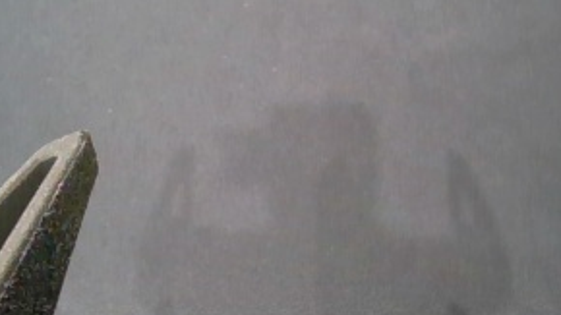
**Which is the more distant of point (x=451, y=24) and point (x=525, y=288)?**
Point (x=451, y=24)

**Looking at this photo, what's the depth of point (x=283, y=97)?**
Approximately 25.9 cm

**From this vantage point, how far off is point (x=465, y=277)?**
Approximately 22.9 cm

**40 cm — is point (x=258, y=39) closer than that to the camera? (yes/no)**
Yes

